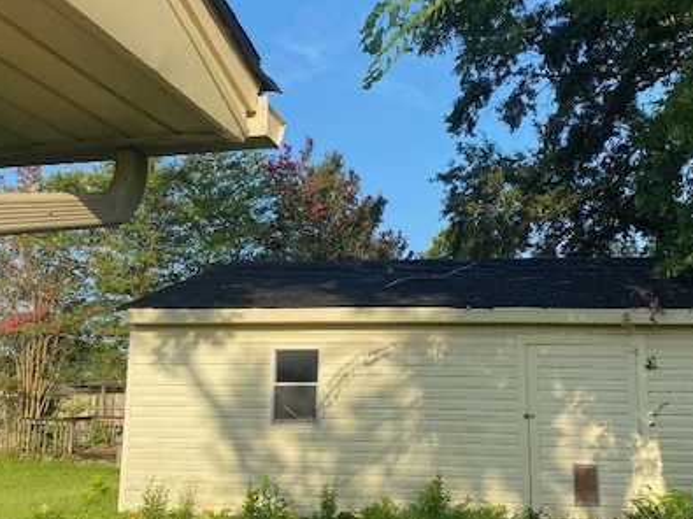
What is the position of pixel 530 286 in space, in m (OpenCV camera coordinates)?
(2.41, 0.35, 10.31)

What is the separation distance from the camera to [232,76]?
108 inches

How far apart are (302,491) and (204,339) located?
2.24 meters

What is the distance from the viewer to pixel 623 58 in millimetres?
14315

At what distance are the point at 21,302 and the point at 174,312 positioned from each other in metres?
9.53

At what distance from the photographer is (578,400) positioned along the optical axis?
30.2 feet

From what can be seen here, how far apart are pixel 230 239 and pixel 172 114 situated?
18195 mm

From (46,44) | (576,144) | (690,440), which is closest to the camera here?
(46,44)

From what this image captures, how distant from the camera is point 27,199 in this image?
7.51ft

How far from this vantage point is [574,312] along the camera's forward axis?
30.2ft

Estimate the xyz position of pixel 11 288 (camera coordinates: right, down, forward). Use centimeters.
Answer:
(-747, 64, 1816)

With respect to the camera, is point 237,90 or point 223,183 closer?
point 237,90

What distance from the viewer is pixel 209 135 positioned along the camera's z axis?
273cm

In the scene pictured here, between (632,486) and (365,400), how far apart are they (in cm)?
321

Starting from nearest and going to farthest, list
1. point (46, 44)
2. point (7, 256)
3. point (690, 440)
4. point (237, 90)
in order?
point (46, 44)
point (237, 90)
point (690, 440)
point (7, 256)

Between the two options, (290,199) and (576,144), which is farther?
(290,199)

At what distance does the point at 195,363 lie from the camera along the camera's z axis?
396 inches

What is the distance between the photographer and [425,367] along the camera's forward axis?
966cm

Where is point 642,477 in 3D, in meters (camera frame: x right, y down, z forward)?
(3.35, 2.47, 8.90)

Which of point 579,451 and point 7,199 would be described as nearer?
point 7,199

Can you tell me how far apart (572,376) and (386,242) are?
509 inches

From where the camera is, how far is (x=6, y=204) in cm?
218

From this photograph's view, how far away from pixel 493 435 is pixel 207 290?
4.31 m
